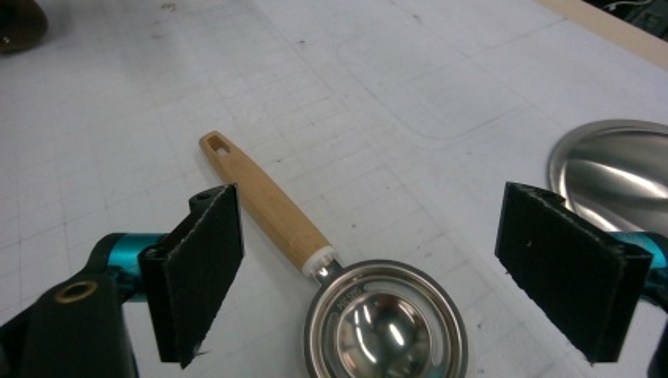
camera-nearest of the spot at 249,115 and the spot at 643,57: spot at 249,115
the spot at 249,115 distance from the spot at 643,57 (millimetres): 340
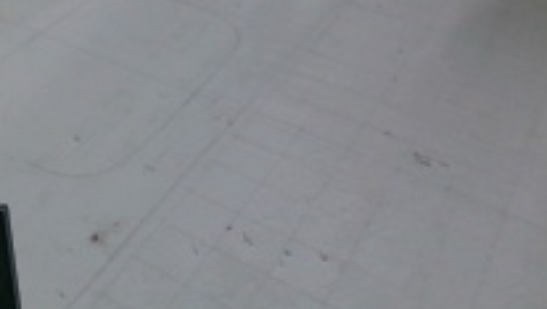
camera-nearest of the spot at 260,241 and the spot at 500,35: spot at 260,241
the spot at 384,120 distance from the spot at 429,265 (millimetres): 85
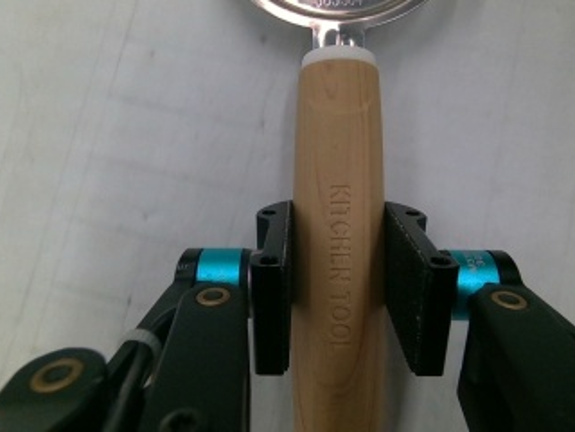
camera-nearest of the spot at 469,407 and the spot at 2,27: spot at 469,407
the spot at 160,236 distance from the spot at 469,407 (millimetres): 90
